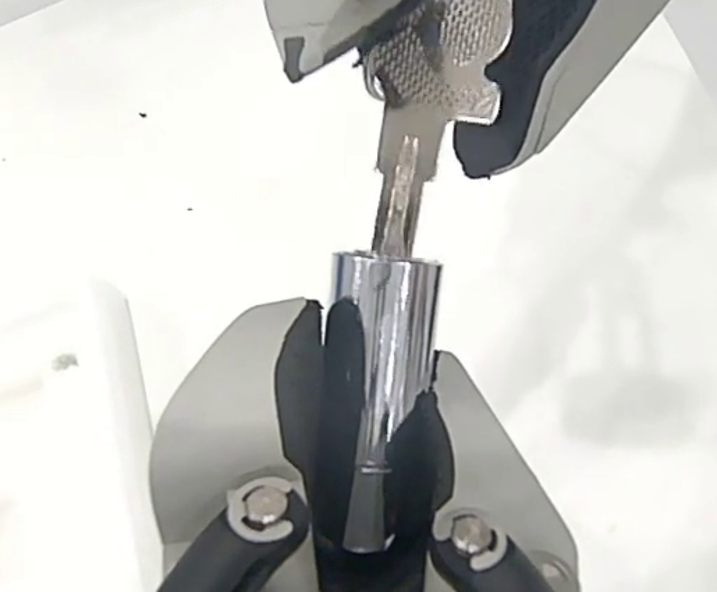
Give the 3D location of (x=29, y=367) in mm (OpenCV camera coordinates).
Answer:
(-200, 43, 406)

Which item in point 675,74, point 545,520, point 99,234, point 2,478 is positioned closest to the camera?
point 545,520

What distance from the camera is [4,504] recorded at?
0.38m

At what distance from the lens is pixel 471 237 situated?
0.42 metres

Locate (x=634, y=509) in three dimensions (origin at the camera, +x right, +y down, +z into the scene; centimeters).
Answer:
(14.6, 11.2, 33.8)

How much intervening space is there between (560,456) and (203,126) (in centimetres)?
33.1

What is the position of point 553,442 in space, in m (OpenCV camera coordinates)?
(0.108, 0.080, 0.360)

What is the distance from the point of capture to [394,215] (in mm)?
116

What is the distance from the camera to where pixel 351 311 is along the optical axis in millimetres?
114

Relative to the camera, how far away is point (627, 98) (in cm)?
42.9

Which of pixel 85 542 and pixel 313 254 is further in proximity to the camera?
pixel 313 254

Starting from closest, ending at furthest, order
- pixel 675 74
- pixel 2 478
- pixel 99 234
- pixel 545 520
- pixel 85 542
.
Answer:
pixel 545 520
pixel 85 542
pixel 2 478
pixel 675 74
pixel 99 234

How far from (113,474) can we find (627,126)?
1.220 ft

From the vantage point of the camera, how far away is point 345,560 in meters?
0.11

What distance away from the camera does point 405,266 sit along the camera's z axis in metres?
0.11

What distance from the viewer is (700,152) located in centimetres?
40.6

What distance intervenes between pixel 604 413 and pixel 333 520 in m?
0.29

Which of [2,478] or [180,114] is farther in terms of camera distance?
[180,114]

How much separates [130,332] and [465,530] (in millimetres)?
387

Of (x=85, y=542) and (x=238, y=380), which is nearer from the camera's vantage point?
(x=238, y=380)

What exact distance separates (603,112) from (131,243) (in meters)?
0.32

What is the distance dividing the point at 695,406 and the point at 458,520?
316mm

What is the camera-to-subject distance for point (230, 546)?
0.08m
